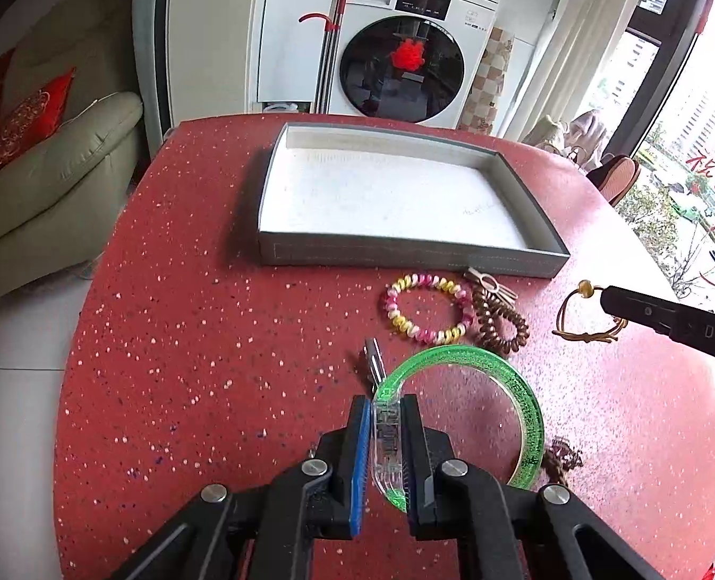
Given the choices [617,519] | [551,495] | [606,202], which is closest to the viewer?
[551,495]

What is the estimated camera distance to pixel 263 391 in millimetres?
197

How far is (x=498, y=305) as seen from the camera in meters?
0.26

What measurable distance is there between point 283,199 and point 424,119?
47.72 inches

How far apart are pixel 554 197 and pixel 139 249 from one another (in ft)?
1.79

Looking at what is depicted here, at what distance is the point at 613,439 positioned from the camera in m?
0.20

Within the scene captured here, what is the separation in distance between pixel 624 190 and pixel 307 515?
1.18 meters

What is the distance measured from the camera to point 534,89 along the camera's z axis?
1035 mm

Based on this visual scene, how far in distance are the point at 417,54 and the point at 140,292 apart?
127.8 centimetres

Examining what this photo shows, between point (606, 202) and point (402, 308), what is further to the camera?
point (606, 202)

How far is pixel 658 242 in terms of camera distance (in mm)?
2964

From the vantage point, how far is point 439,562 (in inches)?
5.41

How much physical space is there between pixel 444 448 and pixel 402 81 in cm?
137.3

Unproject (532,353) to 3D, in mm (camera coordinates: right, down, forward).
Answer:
(145, 51, 242)

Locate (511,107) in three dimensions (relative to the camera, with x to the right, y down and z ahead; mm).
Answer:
(727, -924, 1312)

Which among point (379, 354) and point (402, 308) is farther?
point (402, 308)

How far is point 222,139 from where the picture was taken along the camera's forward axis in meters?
0.40

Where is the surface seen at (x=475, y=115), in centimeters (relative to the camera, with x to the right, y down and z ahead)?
(52.7, -82.9, 130.7)

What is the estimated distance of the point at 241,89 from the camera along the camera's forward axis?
83.0cm

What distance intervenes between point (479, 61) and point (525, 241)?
1.23 m

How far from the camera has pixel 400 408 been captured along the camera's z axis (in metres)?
0.11

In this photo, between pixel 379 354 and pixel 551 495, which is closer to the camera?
pixel 551 495

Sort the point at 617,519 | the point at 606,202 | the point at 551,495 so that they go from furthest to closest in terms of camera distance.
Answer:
1. the point at 606,202
2. the point at 617,519
3. the point at 551,495
